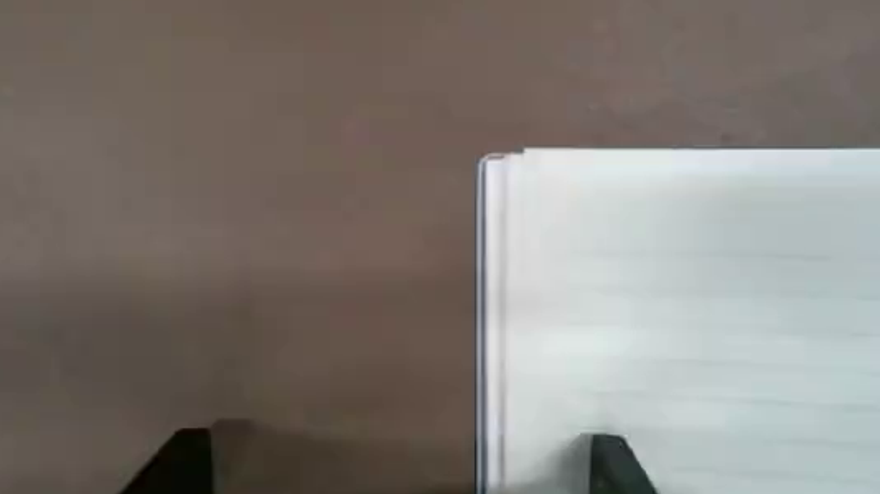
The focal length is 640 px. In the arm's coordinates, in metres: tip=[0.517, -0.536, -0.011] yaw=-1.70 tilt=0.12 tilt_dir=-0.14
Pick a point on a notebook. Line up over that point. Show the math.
Notebook: at (744, 313)
Going straight down, the gripper lands at: (404, 440)
Gap right in the image: about 0.079 m
Gap up in the image: about 0.031 m
Image right, in the arm's axes = (cos(yaw), sin(yaw)) = (cos(-1.70), sin(-1.70)) = (-0.129, -0.992)
Image up, in the arm's axes = (-sin(yaw), cos(yaw)) = (0.992, -0.129)
Move = gap right * image right + gap up * image up = 0.079 * (-0.129, -0.992) + 0.031 * (0.992, -0.129) = (0.021, -0.082) m
New position = tip + move = (0.517, -0.536) + (0.021, -0.082) = (0.538, -0.618) m
Length of the move = sqrt(0.021^2 + (-0.082)^2) = 0.085 m
Lined up to begin with (within 0.02 m)? 0.085 >= 0.02, so no
